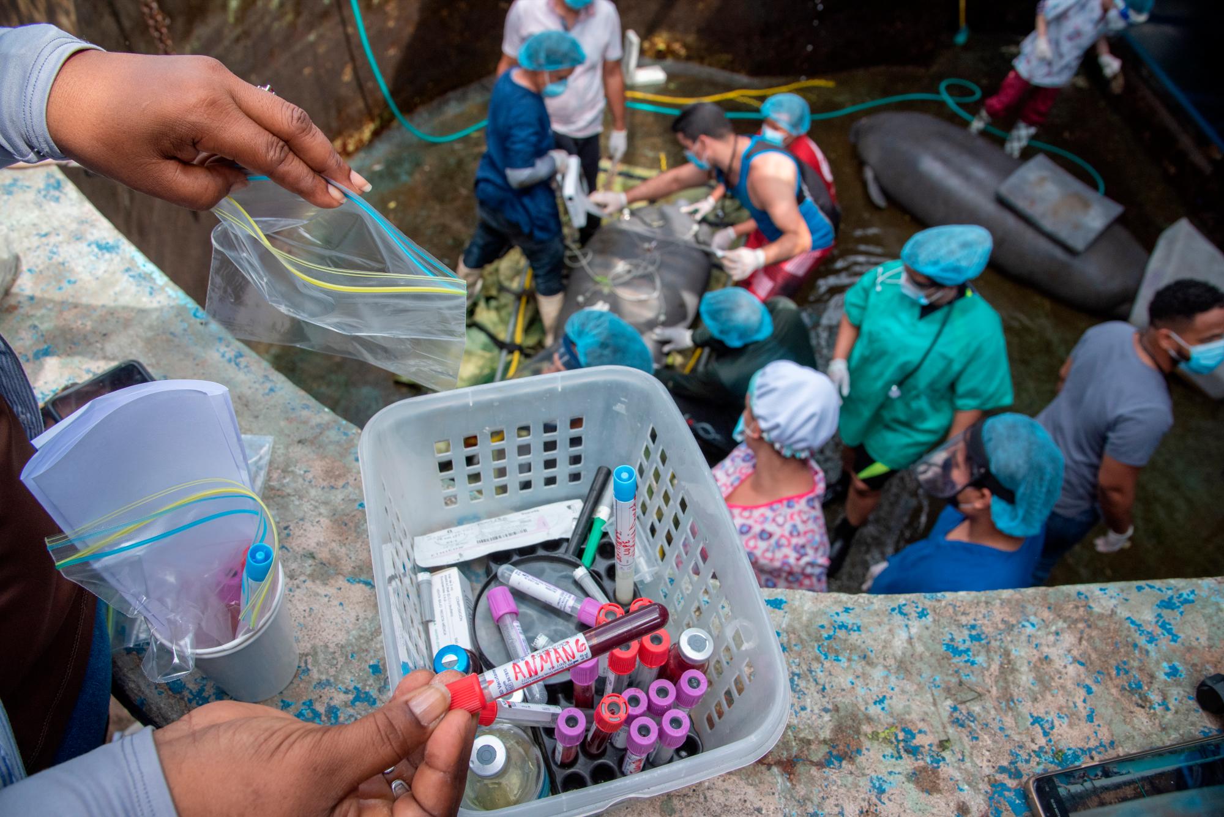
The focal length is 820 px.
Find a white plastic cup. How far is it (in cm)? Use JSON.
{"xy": [256, 655], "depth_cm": 43.4}
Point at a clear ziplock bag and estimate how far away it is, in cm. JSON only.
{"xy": [333, 284], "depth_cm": 47.3}
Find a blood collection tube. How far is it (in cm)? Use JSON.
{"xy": [554, 658], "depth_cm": 39.5}
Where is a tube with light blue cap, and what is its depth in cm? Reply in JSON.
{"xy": [624, 530], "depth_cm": 47.9}
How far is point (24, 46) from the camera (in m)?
0.397
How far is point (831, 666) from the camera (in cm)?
49.8
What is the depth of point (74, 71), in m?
0.401
